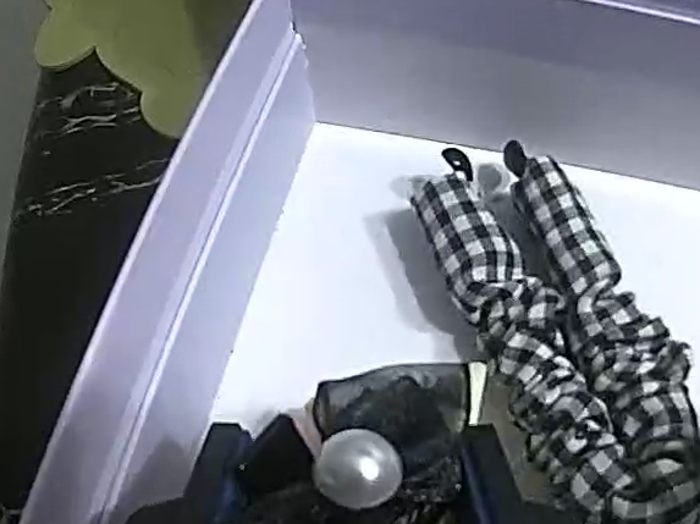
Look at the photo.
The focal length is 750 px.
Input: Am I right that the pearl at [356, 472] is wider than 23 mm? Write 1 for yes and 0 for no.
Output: 0
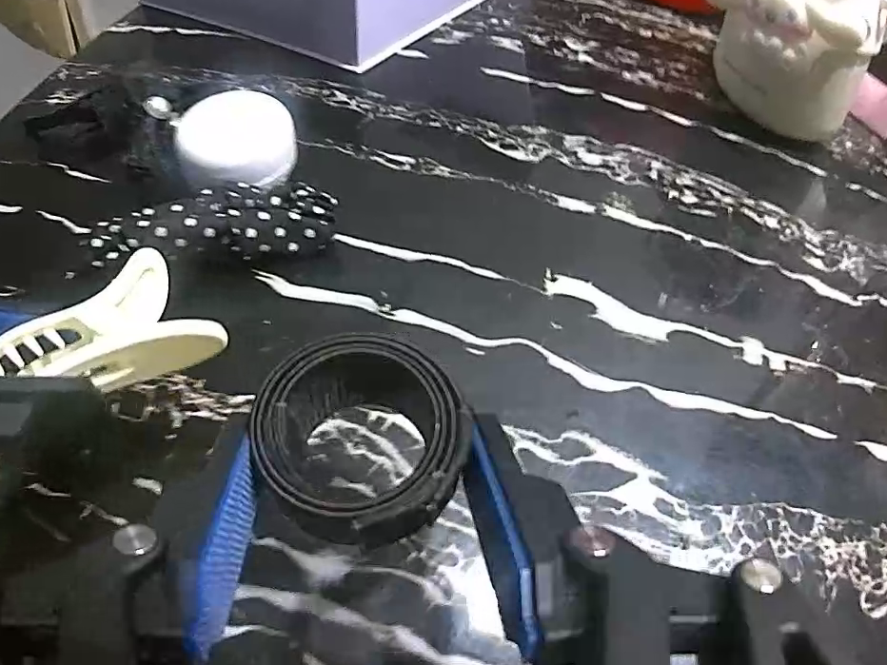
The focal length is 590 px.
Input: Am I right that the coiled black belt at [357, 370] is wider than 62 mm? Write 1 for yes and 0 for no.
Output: 0
